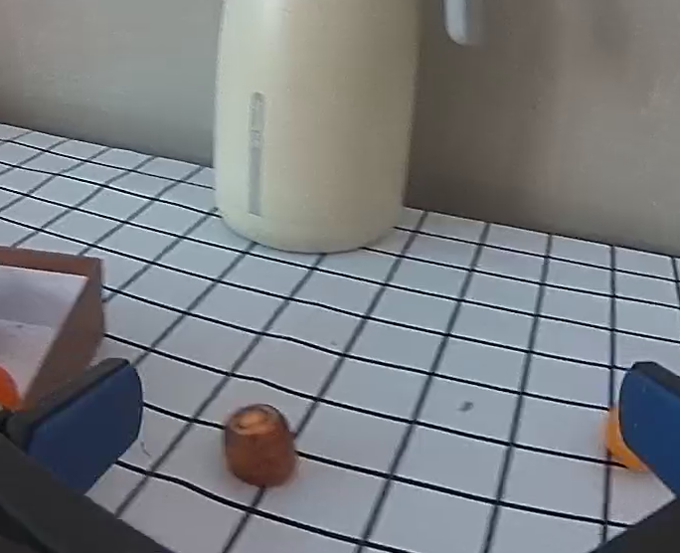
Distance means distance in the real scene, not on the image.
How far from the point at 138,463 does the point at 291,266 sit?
193mm

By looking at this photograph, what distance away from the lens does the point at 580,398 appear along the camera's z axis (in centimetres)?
36.5

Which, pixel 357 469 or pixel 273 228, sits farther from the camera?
pixel 273 228

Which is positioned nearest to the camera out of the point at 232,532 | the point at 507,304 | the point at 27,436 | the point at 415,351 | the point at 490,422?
the point at 27,436

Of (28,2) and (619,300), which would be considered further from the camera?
(28,2)

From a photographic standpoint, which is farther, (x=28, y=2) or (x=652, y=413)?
(x=28, y=2)

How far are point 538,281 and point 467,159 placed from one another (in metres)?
0.135

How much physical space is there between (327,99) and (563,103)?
7.63 inches

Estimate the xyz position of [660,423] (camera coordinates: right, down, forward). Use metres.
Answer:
(0.053, 0.026, 0.114)

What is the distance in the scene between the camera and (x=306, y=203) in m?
0.462

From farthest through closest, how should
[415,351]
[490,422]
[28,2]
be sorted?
1. [28,2]
2. [415,351]
3. [490,422]

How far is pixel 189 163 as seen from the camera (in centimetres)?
60.4

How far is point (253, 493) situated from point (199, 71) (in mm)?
415

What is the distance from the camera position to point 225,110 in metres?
0.465

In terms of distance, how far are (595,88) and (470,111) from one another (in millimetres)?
97

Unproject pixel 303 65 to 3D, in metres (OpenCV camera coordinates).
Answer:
(-0.022, -0.124, 0.425)

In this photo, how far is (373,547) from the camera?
0.909 ft

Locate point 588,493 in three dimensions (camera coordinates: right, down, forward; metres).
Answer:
(0.107, 0.098, 0.304)

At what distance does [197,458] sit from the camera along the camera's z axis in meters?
0.316

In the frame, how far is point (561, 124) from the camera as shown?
1.727 ft

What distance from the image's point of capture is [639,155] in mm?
515

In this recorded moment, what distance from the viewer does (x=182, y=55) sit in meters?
0.607

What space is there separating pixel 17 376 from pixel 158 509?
0.111 metres
